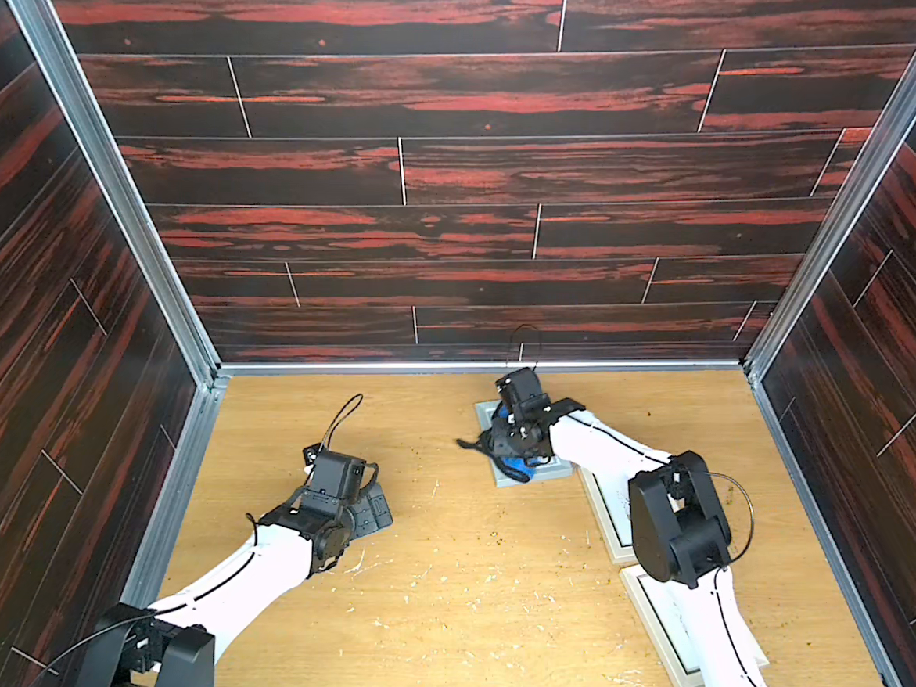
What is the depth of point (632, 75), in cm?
80.5
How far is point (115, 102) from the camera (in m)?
0.842
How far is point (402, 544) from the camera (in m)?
0.977
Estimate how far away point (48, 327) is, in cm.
78.7
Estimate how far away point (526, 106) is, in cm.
83.9
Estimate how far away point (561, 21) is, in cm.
75.2
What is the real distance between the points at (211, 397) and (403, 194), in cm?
60.4
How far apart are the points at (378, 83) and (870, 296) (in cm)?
83.3
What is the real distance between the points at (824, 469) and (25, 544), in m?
1.264
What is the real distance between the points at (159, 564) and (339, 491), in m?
0.472
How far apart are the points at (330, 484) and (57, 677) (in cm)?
50.5
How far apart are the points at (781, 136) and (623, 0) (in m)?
0.332
